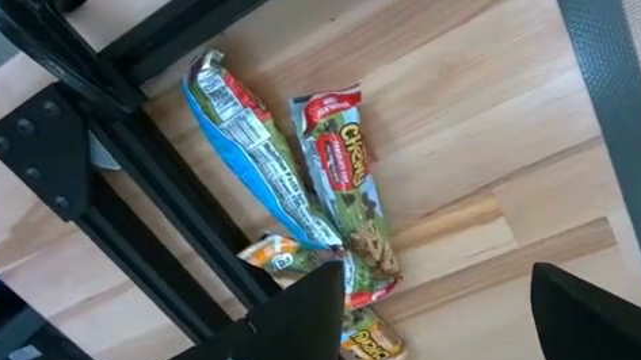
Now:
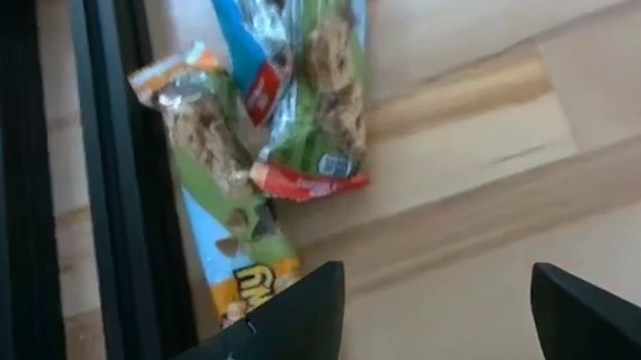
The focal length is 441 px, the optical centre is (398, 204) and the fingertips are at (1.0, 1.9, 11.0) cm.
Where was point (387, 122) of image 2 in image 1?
[404, 240]
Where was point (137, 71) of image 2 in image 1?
[241, 251]
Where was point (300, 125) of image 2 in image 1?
[361, 276]
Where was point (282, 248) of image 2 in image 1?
[370, 322]
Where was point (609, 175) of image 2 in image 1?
[535, 256]
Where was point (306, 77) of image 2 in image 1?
[356, 252]
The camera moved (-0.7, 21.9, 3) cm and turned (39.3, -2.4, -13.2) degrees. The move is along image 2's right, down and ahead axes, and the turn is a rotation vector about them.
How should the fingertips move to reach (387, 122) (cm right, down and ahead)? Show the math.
In image 1: (404, 240)
Lens distortion: small
Corrected for the turn = (404, 240) rotated by (-39.3, 2.4, 13.2) degrees = (372, 629)
Disparity in y = 629 − 122 = 507 px
Pixels from centre = 629 − 204 = 425 px
Depth = (focal length × move down − pixels from centre × move ahead) / disparity = (441 × 21.9 − 425 × 3) / 507 = (9657.9 − 1275) / 507 = 8382.9 / 507 = 16.5 cm
Right of the camera = (x − centre x) × depth / focal length = (387 − 398) × 16.5 / 441 = -0.4 cm
Down from the camera = (y − centre y) × depth / focal length = (122 − 204) × 16.5 / 441 = -3.1 cm
Offset = (right, down, depth) − fingertips = (-0.4, -3.1, 16.5) − (1.0, 1.9, 11.0) = (-1.4, -5.0, 5.5) cm
If I closed now, would that point be between the fingertips? no
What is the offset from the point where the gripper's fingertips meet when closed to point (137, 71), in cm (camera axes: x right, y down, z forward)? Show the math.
In image 1: (241, 251)
Lens distortion: small
Corrected for the turn = (241, 251) rotated by (-39.3, 2.4, 13.2) degrees = (158, 582)
Disparity in y = 582 − 71 = 511 px
Pixels from centre = 582 − 204 = 378 px
Depth = (focal length × move down − pixels from centre × move ahead) / disparity = (441 × 21.9 − 378 × 3) / 511 = (9657.9 − 1134) / 511 = 8523.9 / 511 = 16.7 cm
Right of the camera = (x − centre x) × depth / focal length = (137 − 398) × 16.7 / 441 = -9.9 cm
Down from the camera = (y − centre y) × depth / focal length = (71 − 204) × 16.7 / 441 = -5.0 cm
Offset = (right, down, depth) − fingertips = (-9.9, -5.0, 16.7) − (1.0, 1.9, 11.0) = (-10.9, -6.9, 5.7) cm
If I closed now, would that point be between the fingertips? no
